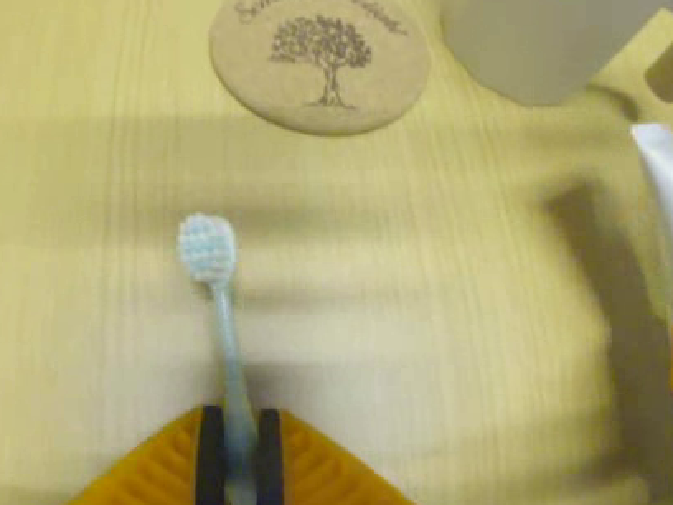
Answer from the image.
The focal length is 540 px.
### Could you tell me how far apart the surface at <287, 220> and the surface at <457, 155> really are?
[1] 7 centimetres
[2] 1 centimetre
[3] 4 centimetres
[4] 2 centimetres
[1] 7 centimetres

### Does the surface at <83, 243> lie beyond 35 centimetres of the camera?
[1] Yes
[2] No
[2] No

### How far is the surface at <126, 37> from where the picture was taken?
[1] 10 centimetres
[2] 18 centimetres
[2] 18 centimetres

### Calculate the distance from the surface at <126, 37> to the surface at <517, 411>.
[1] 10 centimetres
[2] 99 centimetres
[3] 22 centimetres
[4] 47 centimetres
[3] 22 centimetres

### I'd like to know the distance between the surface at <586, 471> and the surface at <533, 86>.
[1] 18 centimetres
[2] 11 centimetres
[1] 18 centimetres

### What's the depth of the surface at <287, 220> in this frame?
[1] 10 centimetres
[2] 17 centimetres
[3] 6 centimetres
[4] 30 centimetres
[2] 17 centimetres

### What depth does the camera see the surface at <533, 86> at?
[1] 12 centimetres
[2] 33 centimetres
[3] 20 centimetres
[3] 20 centimetres

